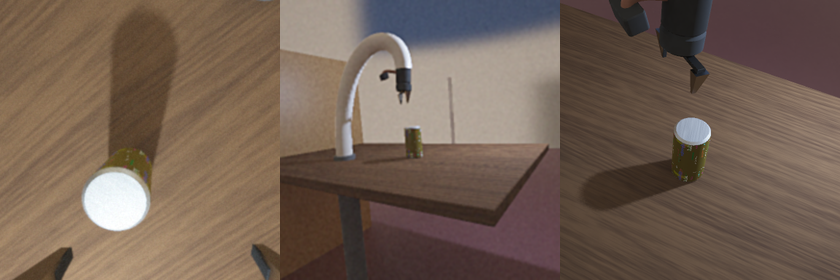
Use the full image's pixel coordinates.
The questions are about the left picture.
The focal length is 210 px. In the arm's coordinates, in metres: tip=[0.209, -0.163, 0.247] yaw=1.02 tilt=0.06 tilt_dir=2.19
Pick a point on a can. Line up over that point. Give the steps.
Can: pixel (119, 191)
Spot straight below the gripper: (157, 159)
Offset right in the picture ≈ -0.037 m
Offset up in the picture ≈ -0.003 m
Picture right, in the arm's axes = (cos(yaw), sin(yaw)) = (cos(1.02), sin(1.02)) = (0.523, 0.852)
Picture up, in the arm's axes = (-sin(yaw), cos(yaw)) = (-0.852, 0.523)
Move = offset right * picture right + offset up * picture up = -0.037 * (0.523, 0.852) + (-0.003) * (-0.852, 0.523) = (-0.017, -0.033) m
New position = tip + move = (0.209, -0.163) + (-0.017, -0.033) = (0.192, -0.196) m
Distance to move = sqrt((-0.017)^2 + (-0.033)^2) = 0.037 m
Lined up already (within 0.02 m)? 0.037 >= 0.02, so no
